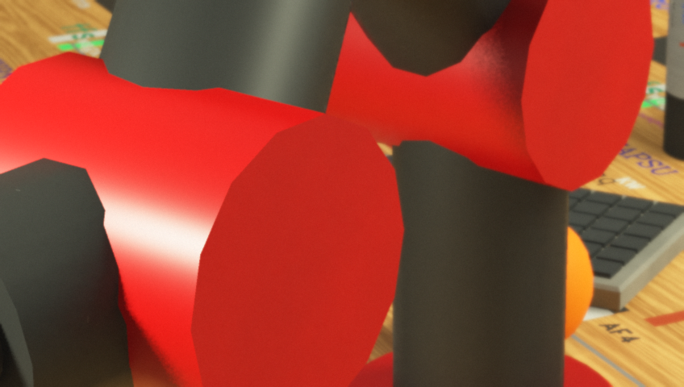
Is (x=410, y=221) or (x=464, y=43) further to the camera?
(x=410, y=221)

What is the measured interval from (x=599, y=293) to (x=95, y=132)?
1.720 ft

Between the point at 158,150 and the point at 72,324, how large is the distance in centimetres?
5.5

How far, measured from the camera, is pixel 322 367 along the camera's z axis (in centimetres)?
63.8

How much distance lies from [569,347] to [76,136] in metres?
0.486

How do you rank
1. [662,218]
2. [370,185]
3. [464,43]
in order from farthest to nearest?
[662,218], [464,43], [370,185]

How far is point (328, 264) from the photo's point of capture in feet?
2.064

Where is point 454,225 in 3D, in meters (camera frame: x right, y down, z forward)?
(0.046, 0.013, 0.866)

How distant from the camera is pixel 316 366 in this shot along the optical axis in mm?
635

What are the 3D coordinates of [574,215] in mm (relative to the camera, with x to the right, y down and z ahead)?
(129, 12, 1181)

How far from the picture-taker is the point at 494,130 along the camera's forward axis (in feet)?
2.708

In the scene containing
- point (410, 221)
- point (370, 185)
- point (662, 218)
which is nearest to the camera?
point (370, 185)

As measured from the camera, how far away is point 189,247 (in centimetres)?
58.4

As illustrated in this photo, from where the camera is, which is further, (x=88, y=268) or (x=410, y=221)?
(x=410, y=221)

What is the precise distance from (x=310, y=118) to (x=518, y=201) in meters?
0.267

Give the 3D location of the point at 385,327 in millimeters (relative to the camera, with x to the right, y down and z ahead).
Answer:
(22, 68, 1084)

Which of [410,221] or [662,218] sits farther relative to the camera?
[662,218]

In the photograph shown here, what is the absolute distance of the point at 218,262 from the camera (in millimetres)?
588

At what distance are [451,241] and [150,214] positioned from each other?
0.952 ft

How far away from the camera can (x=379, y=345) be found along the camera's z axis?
1.064 metres

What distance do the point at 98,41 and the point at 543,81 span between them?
0.796 metres

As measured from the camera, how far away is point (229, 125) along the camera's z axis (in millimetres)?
605

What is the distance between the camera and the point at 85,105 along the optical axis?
63.2cm
